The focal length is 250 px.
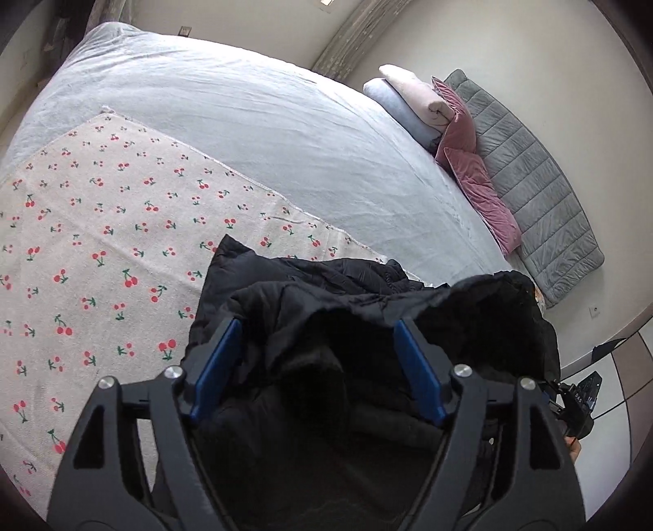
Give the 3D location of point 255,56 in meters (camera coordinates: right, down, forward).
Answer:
(-0.241, -0.810, 0.740)

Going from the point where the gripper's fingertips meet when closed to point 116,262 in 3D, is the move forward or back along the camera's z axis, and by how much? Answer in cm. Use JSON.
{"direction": "forward", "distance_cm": 3.1}

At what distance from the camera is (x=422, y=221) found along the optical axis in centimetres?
56.8

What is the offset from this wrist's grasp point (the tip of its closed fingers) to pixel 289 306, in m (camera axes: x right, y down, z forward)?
(-0.014, -0.009, 0.006)

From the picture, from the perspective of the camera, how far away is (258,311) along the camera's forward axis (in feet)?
0.456

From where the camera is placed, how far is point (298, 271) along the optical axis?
245 millimetres

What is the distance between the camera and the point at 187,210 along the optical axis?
241 millimetres

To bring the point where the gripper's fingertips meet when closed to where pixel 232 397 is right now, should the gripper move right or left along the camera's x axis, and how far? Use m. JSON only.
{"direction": "left", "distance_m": 0.053}

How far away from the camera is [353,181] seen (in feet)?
1.562

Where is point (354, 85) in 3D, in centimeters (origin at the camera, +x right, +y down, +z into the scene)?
(37.9, -172.2, 204.4)

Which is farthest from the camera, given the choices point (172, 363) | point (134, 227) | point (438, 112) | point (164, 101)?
point (438, 112)

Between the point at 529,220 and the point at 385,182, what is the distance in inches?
54.25

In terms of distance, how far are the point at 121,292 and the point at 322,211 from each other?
28.3 cm

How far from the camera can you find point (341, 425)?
131mm

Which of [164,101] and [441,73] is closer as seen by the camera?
[164,101]

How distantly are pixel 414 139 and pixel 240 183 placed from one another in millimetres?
1302

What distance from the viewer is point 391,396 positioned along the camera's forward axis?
153 millimetres

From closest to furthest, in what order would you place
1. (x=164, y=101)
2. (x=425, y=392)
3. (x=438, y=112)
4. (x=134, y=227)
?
1. (x=425, y=392)
2. (x=134, y=227)
3. (x=164, y=101)
4. (x=438, y=112)

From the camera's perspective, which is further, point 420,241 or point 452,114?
point 452,114

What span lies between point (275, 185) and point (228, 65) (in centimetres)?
53.7

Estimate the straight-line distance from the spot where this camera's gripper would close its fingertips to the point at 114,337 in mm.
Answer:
149

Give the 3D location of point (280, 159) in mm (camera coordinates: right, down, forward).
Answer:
(-58, -165, 388)

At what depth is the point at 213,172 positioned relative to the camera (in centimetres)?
29.3

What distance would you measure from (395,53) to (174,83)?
231.9 cm

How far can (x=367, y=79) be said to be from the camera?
193.0 centimetres

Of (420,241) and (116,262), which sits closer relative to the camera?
(116,262)

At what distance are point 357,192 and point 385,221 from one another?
0.248 feet
